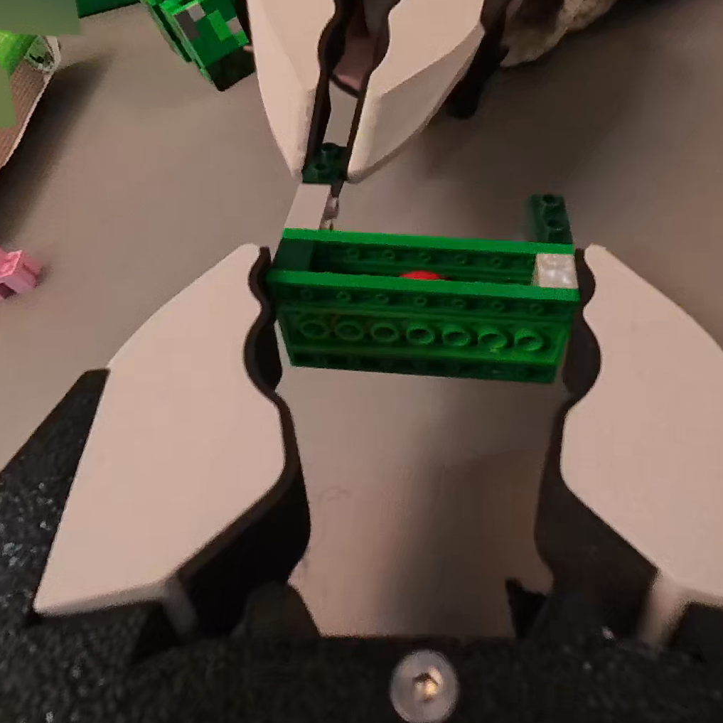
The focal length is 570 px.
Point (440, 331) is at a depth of 12.6 cm.
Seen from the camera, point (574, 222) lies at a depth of 20.1 cm.
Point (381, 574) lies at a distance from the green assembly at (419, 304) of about 8.2 cm.
